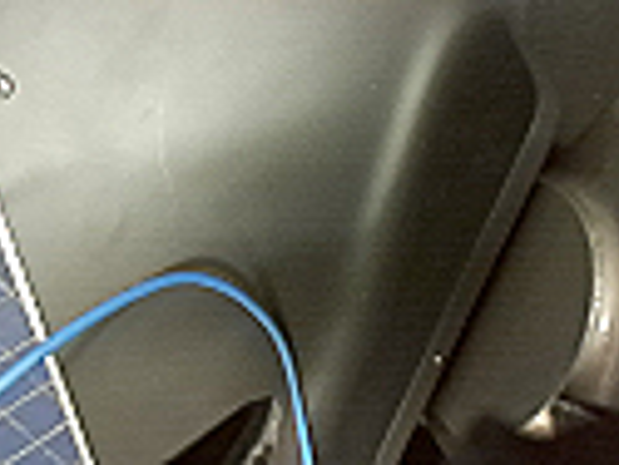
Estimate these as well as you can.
- From where the camera is, is the spot at pixel (448, 81) the more distant one compared to the spot at pixel (552, 289)? True or false?
- true
- Along the viewing direction, how far away is the spot at pixel (334, 319) (metres)?
- approximately 0.198 metres
- What distance is the spot at pixel (378, 348) from the camera at (metres)?
- approximately 0.182 metres
- How far does the spot at pixel (344, 333) lie from the point of view of this shot (metres)?
- approximately 0.195 metres
- Give the depth of the spot at pixel (413, 205) relative to the camera. Report lengths in metres.
- approximately 0.181 metres
- What is the distance between the camera and the spot at pixel (225, 368) (metres)?
- approximately 0.186 metres
